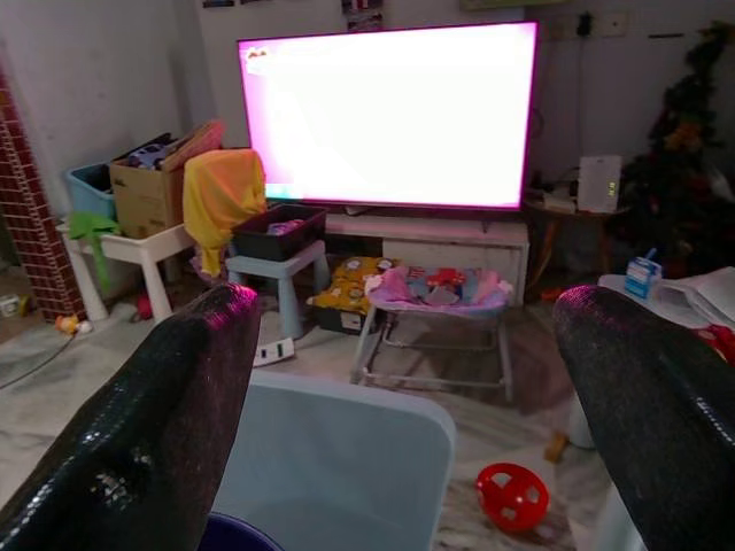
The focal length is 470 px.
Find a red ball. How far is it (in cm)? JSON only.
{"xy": [513, 496], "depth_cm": 98.0}
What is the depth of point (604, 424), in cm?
8.4
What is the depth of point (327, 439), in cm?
44.4
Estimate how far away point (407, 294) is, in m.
1.520
